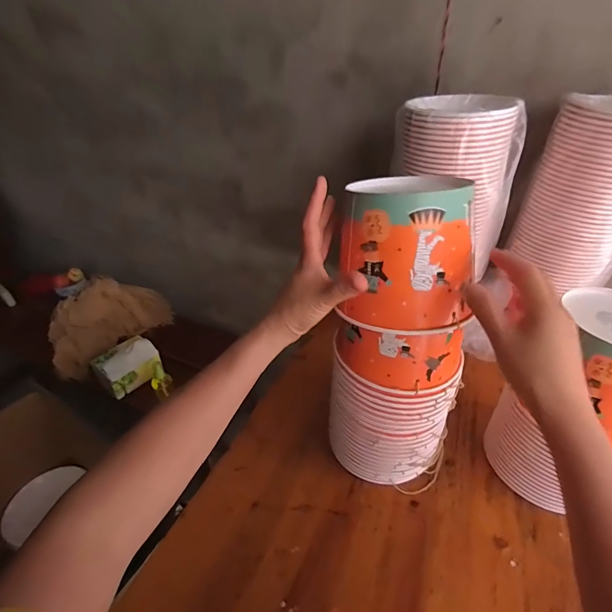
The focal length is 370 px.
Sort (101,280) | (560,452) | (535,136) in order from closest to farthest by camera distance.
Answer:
(560,452)
(535,136)
(101,280)

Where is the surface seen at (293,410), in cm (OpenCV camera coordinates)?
(-2.2, 18.3, 65.1)

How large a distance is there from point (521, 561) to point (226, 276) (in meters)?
0.875

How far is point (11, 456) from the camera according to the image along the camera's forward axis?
0.697 metres

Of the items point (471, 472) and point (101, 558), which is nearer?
point (101, 558)

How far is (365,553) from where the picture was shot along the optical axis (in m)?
0.457

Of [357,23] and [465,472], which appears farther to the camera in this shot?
[357,23]

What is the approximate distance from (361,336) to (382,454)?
178mm

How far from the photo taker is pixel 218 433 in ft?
1.156

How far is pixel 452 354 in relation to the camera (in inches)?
16.67

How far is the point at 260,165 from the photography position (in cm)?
90.5

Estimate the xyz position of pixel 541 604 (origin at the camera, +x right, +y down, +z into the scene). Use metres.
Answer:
(0.261, 0.330, 0.412)

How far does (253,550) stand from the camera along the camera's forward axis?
1.544 feet

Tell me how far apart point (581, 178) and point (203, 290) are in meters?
0.912

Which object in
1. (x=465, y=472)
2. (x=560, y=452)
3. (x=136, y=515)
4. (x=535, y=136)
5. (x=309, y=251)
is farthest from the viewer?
(x=535, y=136)

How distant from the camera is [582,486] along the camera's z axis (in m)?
0.254

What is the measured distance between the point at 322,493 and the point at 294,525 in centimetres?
5.6

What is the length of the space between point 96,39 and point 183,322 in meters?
1.011

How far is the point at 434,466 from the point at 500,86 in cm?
65.1

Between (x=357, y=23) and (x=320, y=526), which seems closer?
(x=320, y=526)

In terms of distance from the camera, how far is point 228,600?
1.413ft

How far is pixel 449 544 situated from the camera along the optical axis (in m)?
0.459

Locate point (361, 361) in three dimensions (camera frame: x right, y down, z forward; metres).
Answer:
(0.065, 0.065, 0.432)
